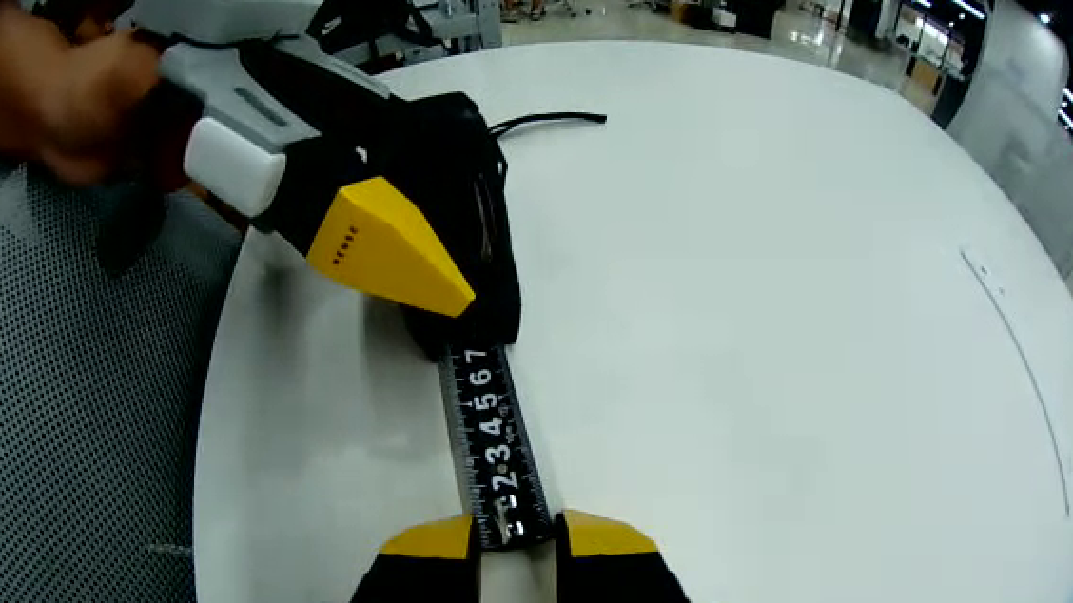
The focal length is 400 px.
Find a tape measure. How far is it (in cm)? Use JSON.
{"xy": [497, 465], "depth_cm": 12.7}
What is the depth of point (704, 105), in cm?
30.5
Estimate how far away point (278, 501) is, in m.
0.128
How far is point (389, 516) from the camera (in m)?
0.127
